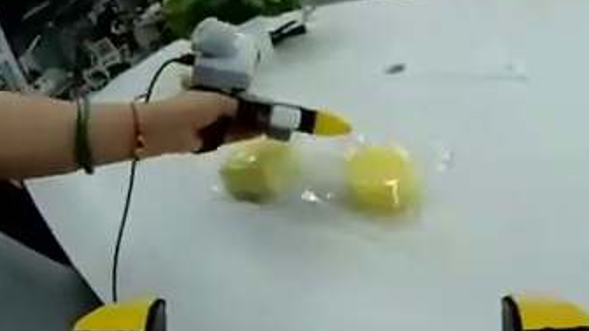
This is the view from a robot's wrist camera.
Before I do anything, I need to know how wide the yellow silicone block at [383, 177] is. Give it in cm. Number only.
7.3

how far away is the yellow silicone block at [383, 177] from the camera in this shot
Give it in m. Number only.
0.373

